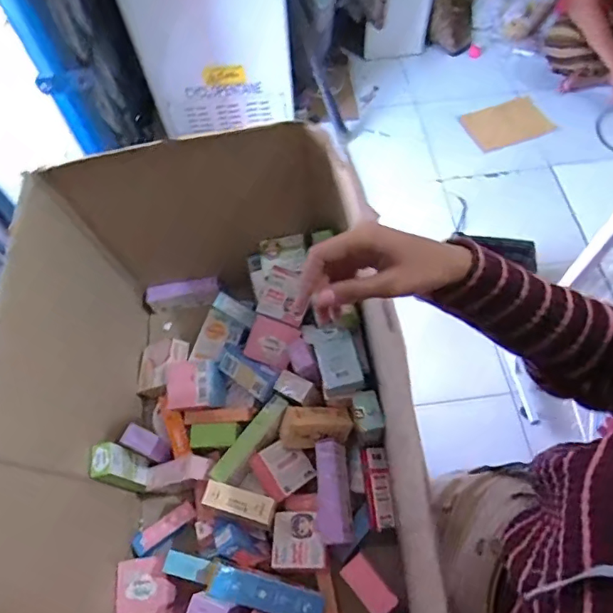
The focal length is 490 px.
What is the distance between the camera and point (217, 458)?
0.63 meters

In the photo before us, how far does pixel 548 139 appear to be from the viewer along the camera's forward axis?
1626mm

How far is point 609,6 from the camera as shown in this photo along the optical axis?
1751mm

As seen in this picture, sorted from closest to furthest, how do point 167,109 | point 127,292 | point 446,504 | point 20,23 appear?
point 446,504 → point 127,292 → point 20,23 → point 167,109

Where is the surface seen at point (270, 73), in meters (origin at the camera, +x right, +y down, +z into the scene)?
(-0.110, -0.718, 1.518)

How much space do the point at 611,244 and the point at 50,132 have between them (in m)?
2.00

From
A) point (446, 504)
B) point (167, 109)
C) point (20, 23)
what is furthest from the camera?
point (167, 109)

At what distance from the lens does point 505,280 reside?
35.3 cm

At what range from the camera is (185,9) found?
134.5 cm

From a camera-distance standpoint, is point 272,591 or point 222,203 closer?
point 272,591

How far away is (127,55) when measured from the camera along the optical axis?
1.60m

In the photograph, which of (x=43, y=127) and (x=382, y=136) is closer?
(x=382, y=136)

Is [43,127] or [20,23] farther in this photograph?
[43,127]

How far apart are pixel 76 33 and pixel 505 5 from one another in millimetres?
1617

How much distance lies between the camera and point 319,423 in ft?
1.94

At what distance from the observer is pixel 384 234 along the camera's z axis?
13.62 inches

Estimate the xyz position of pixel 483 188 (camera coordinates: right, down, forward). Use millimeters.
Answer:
(611, -408, 1692)

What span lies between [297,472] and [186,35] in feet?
4.33

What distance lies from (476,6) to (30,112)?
1.81 meters

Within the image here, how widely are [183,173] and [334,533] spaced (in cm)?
45.0

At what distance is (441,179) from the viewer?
1678mm

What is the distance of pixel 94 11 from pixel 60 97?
387 mm

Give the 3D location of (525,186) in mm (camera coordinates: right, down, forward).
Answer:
(752, -414, 1682)
